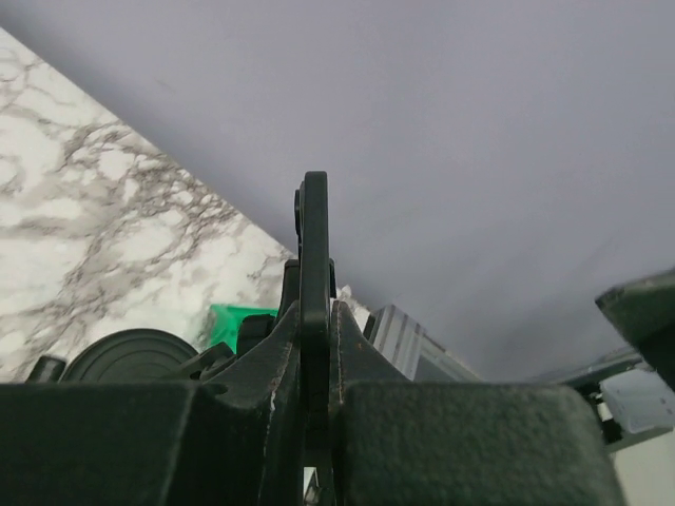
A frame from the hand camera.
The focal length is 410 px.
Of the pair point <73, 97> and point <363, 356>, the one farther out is point <73, 97>.
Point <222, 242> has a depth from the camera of 59 centimeters.
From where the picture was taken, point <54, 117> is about 54 centimeters away.
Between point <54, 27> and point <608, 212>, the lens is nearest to point <608, 212>.
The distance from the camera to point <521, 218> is 54 centimeters.
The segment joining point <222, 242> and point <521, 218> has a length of 41 centimeters.
